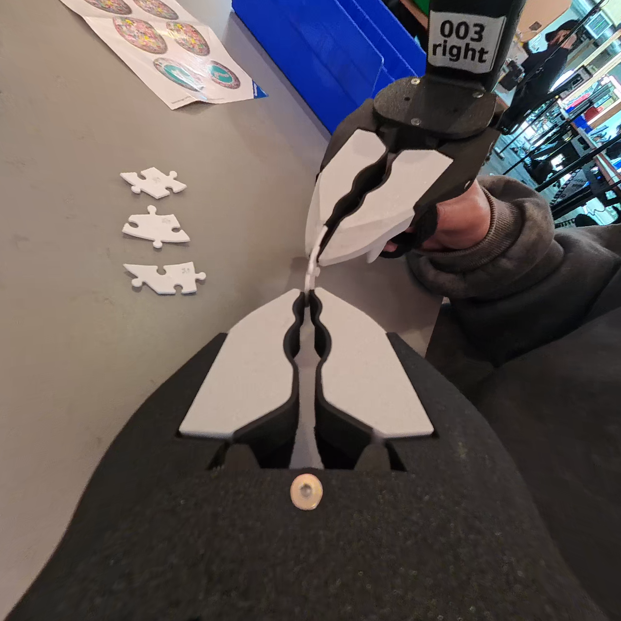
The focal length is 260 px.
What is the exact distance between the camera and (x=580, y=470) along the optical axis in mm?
170

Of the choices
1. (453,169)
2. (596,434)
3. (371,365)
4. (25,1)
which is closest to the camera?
(371,365)

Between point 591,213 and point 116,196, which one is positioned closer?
point 116,196

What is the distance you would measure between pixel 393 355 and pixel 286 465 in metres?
0.12

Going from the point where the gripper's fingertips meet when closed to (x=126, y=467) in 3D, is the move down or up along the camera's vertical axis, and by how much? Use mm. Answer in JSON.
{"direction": "down", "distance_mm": 44}

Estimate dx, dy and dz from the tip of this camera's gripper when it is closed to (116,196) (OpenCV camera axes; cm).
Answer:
(-13.5, -7.1, 4.0)

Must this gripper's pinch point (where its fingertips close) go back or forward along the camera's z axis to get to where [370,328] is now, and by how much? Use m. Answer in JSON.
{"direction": "back", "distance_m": 0.046}

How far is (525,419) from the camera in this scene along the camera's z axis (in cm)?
21.3

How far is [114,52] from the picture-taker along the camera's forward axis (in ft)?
0.79

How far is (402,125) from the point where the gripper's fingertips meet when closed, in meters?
0.12

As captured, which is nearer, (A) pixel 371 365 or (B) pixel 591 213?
(A) pixel 371 365

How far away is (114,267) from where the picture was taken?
16.4cm

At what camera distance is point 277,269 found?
224 millimetres

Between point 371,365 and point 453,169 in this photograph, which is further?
point 453,169

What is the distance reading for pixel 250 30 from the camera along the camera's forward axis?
1.251ft

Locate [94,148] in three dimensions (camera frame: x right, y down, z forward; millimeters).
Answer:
(-158, -118, 191)

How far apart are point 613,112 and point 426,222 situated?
5786 mm

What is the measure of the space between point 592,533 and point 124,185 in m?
0.37

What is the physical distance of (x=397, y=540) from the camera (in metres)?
0.04

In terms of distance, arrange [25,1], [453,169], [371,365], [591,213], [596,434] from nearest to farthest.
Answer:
[371,365]
[453,169]
[596,434]
[25,1]
[591,213]

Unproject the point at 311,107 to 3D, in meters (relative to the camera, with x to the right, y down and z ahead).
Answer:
(0.002, -0.288, 0.371)

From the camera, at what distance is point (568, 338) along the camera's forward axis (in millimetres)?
238

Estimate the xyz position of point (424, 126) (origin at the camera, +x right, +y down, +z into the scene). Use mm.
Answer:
(67, -108, 153)

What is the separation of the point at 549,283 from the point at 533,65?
9.239ft

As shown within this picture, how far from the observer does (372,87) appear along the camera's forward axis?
301 mm

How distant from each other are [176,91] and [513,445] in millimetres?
434

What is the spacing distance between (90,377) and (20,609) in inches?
4.72
